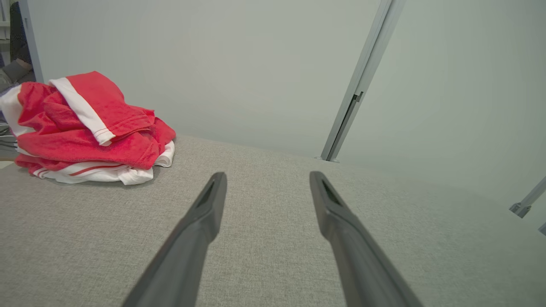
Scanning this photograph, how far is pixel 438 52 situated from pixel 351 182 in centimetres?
56.1

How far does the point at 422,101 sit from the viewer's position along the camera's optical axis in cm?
70.6

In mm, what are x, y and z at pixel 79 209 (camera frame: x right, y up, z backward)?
(-214, -68, -225)

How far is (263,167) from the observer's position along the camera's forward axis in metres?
0.386

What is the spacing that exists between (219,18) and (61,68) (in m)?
0.515

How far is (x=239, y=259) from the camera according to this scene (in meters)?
0.216

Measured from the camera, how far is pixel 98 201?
241 mm

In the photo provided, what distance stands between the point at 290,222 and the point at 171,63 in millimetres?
588

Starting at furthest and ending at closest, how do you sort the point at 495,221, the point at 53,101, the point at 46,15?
the point at 46,15, the point at 495,221, the point at 53,101

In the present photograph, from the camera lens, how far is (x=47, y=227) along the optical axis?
0.200m

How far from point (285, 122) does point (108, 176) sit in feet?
1.787

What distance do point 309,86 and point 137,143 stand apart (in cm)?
53.0

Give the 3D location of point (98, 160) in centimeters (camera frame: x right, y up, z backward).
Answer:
(-21.7, -1.5, -25.7)

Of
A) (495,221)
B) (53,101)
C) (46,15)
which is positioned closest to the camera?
(53,101)

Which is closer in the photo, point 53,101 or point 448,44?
point 53,101

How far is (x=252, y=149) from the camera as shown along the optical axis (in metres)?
0.451

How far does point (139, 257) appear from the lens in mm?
196

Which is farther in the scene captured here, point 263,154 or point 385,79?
point 385,79

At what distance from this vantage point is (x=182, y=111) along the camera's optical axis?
693mm

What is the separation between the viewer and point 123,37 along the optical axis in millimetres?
578

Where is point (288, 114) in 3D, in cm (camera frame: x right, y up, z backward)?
(5.5, 11.6, -71.2)

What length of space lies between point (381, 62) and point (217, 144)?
56.7cm
